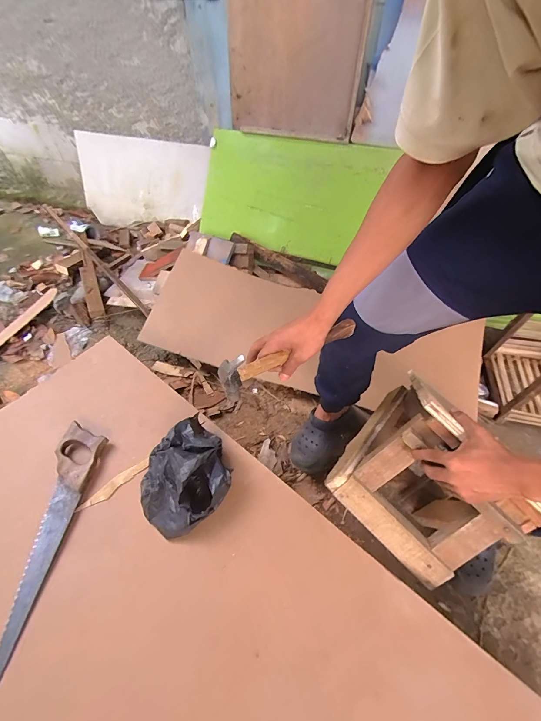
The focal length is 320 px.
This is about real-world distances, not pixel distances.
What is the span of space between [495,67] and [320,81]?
47.40 inches

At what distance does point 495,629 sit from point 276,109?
5.871 ft

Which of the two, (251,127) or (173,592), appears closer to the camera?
(173,592)

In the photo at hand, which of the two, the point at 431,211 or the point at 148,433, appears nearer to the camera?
the point at 431,211

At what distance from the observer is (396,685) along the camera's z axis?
454mm

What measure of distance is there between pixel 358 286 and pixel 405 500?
1.913 ft

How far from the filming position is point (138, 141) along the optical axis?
62.19 inches

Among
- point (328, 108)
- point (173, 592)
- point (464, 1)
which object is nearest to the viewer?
point (464, 1)

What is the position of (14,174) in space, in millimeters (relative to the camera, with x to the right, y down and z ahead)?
(-1528, -1108, 1880)

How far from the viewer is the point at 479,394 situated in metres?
1.079

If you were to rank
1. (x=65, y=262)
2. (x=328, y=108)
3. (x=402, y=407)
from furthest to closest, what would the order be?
(x=65, y=262) → (x=328, y=108) → (x=402, y=407)

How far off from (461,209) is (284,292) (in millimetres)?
892

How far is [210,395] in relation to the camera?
3.768 feet

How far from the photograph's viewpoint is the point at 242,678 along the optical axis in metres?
0.465

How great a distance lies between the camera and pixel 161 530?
1.890 feet

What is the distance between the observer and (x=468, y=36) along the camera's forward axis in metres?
0.239

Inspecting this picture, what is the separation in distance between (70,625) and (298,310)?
3.591 feet

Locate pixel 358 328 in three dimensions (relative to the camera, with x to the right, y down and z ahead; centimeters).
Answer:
(15.3, -5.5, 54.9)

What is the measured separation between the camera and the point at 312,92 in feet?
3.891

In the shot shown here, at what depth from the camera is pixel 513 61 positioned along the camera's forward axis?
0.213 m

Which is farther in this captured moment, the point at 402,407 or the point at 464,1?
the point at 402,407

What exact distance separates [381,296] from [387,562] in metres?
0.702

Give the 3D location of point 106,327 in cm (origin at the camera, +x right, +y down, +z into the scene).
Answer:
(-71.3, -14.4, 137.0)
